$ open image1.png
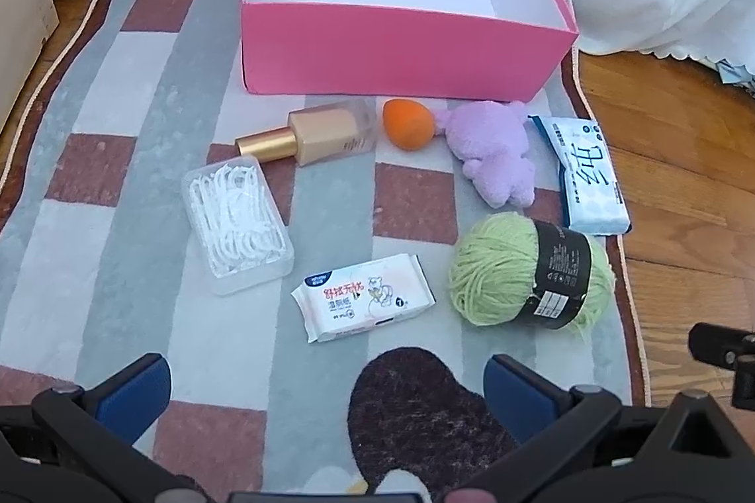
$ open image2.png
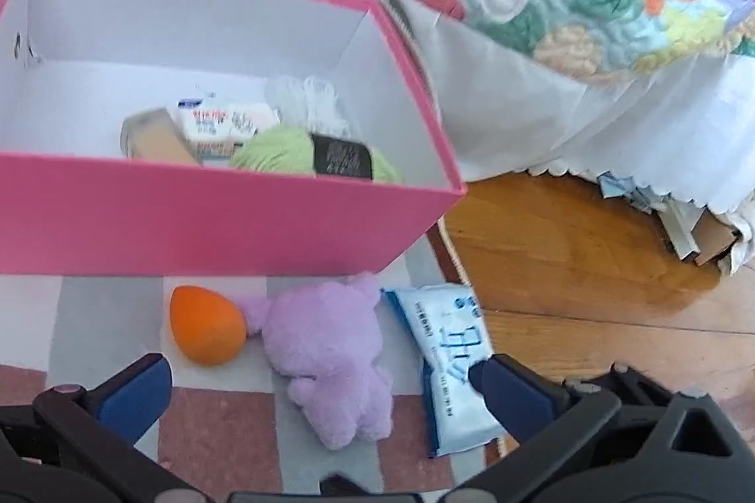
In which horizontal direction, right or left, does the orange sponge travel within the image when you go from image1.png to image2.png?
left

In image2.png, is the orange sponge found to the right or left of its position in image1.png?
left

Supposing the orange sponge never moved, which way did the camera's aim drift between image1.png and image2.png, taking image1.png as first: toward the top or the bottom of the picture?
the top

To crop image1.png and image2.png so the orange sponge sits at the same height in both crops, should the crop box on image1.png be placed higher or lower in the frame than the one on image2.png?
higher

